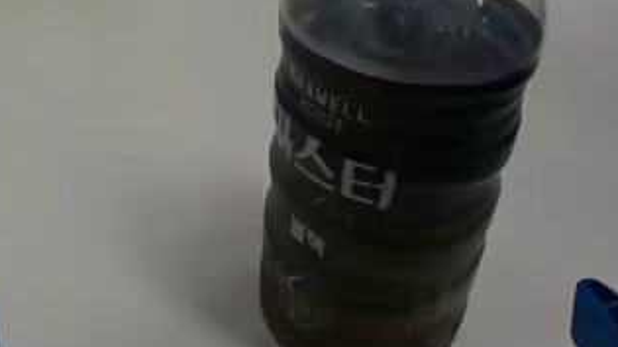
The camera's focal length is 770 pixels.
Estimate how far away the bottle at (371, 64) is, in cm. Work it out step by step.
Physical size ≈ 6.4 cm
Endpoints: (279, 56), (531, 79)
Size in pixels = √((531 - 279)² + (79 - 56)²) = 253 px
Depth = focal length · physical size / size in pixels = 770 · 6.4 / 253 = 19.5 cm
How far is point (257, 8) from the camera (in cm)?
44.9
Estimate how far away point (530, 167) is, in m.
0.338
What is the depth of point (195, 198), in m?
0.311
